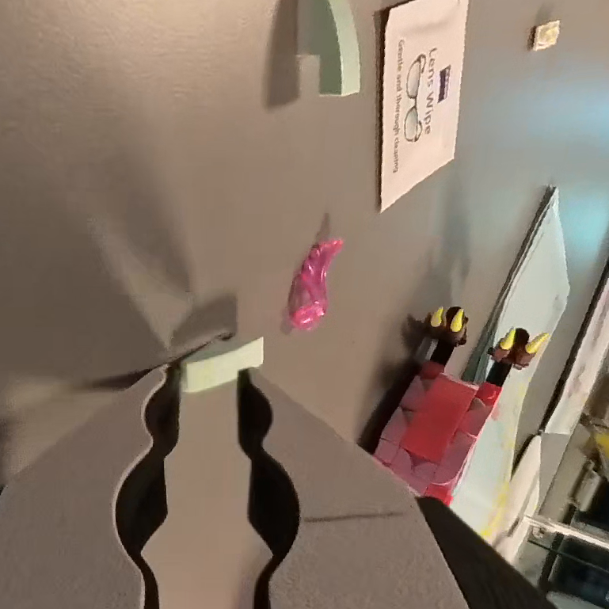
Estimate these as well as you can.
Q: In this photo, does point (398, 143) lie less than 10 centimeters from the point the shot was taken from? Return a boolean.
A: False
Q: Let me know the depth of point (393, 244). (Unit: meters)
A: 0.235 meters
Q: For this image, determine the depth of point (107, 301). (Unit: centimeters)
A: 13.1 centimeters
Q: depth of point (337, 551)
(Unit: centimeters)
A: 8.3 centimeters
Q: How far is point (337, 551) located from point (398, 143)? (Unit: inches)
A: 6.2 inches
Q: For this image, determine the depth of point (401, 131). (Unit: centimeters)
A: 21.6 centimeters
